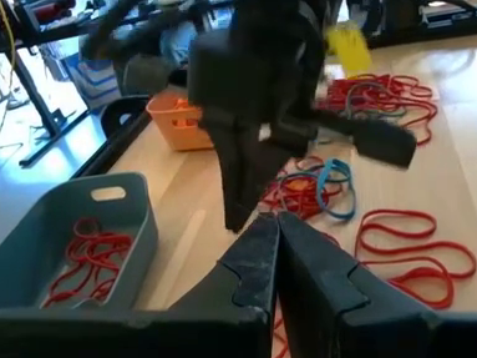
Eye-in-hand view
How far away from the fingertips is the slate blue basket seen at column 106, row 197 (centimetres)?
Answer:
30.9 cm
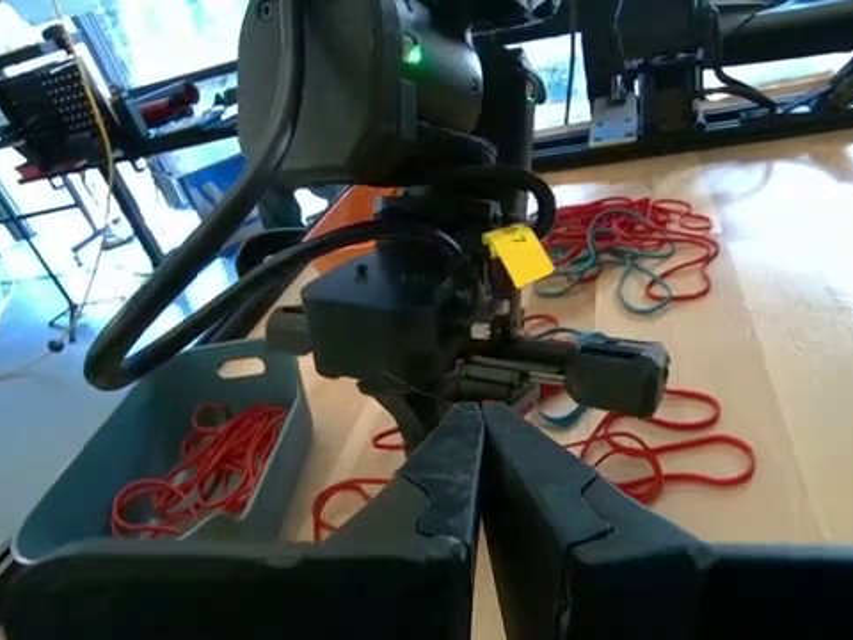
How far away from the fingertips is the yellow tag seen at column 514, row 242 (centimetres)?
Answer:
12.1 cm
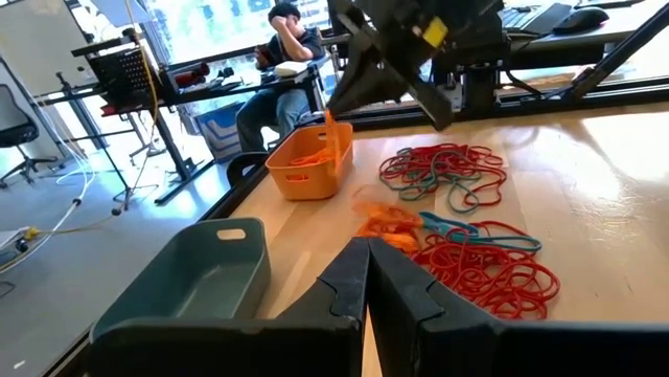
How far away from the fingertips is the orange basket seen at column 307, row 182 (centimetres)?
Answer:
35.8 cm
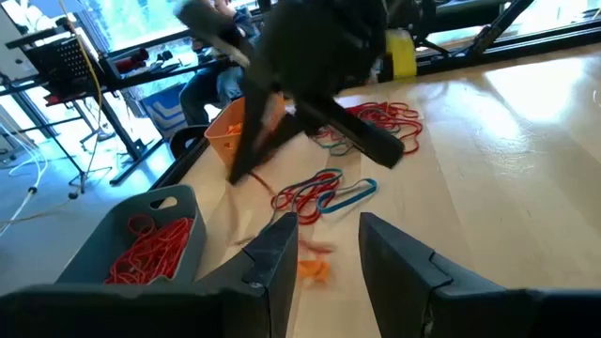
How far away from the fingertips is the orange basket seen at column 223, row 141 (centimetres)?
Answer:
36.7 cm
